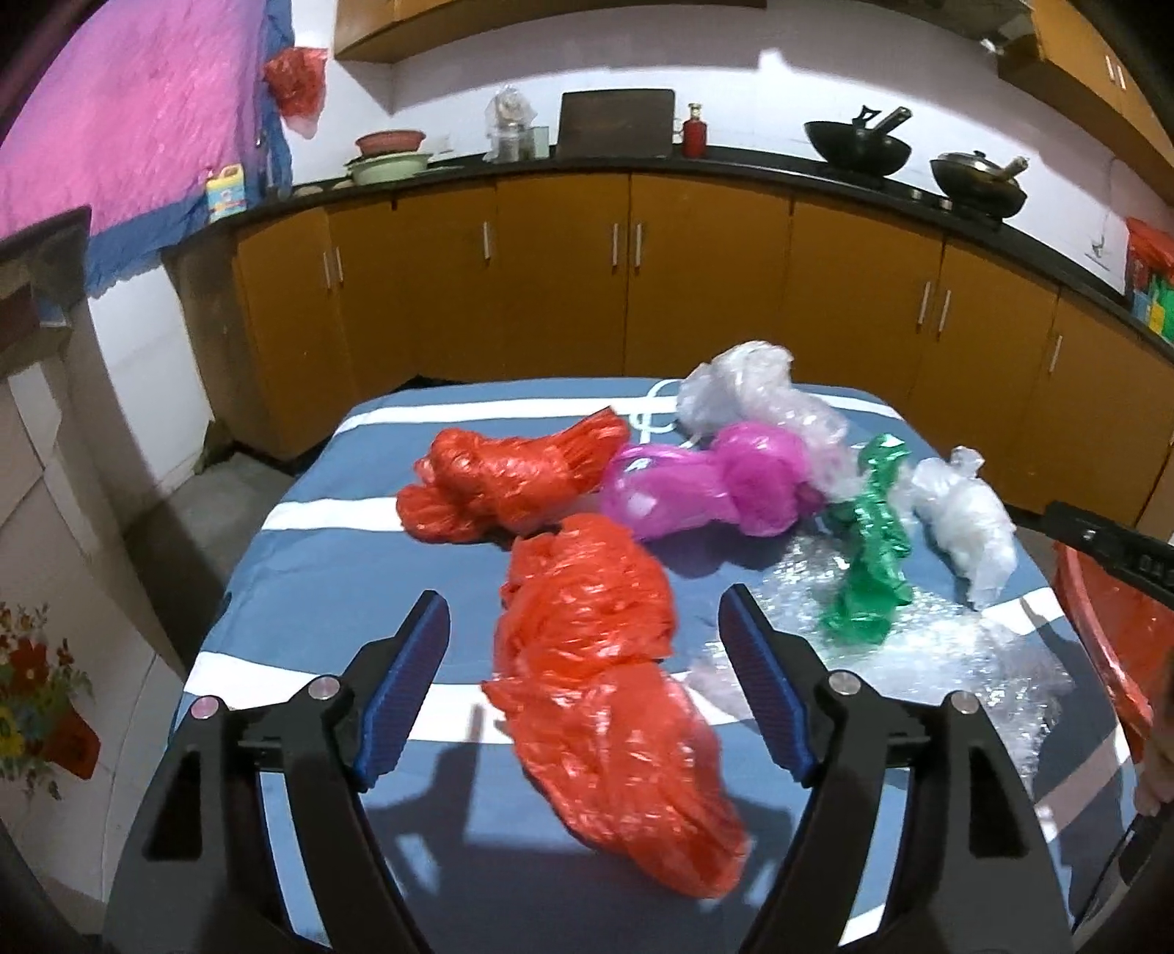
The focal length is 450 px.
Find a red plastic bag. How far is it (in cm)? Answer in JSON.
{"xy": [613, 740], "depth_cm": 11.3}
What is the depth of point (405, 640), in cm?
8.8
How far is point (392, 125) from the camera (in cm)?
149.7
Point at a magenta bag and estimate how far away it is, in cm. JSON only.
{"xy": [752, 478], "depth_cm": 20.1}
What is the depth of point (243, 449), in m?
1.289
